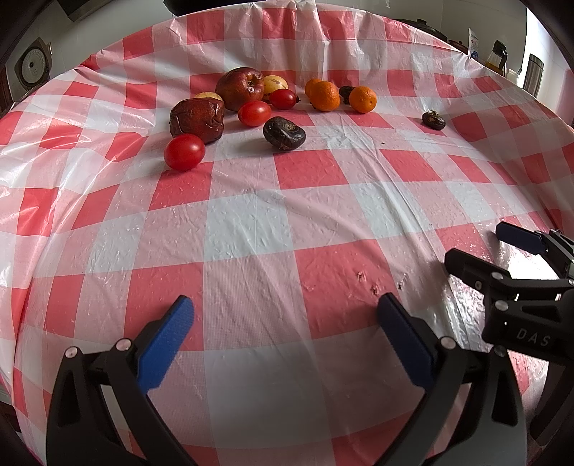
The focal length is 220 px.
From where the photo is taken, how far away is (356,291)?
0.117m

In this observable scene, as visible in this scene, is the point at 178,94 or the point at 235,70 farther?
the point at 178,94

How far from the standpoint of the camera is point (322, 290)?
118 millimetres

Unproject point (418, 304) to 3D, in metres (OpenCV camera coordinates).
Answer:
(0.078, 0.040, 0.110)

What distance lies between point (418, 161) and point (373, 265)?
0.152 metres

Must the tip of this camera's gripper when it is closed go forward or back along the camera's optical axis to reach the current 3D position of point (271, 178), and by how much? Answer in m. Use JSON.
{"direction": "forward", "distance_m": 0.045}

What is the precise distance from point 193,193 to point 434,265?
190mm

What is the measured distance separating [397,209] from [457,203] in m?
0.078

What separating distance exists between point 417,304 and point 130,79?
440mm

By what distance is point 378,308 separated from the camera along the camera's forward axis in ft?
0.350

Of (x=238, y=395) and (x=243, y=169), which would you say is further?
(x=243, y=169)

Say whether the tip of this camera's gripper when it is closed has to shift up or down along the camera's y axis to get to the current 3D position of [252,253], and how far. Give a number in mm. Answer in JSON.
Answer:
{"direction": "up", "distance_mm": 24}

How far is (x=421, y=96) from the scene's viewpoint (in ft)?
0.949

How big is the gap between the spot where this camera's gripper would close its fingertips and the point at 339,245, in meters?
0.044

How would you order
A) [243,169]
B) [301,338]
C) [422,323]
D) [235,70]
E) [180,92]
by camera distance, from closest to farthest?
[422,323]
[301,338]
[243,169]
[235,70]
[180,92]

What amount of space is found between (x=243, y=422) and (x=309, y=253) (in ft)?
0.336

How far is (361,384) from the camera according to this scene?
0.284 ft

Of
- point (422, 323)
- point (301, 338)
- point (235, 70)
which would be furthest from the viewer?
point (235, 70)

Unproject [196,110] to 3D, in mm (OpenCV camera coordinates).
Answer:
(-87, -122, 176)

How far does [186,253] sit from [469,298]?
0.194 metres

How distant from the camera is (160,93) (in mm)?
244

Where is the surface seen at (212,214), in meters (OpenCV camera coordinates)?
(-0.053, -0.015, 0.152)

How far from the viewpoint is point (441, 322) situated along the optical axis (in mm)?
101

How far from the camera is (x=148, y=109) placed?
24.7 cm

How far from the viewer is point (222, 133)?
0.227 meters

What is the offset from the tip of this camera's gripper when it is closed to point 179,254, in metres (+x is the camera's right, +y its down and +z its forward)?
(-0.070, -0.023, 0.002)

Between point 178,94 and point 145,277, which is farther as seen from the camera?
point 178,94
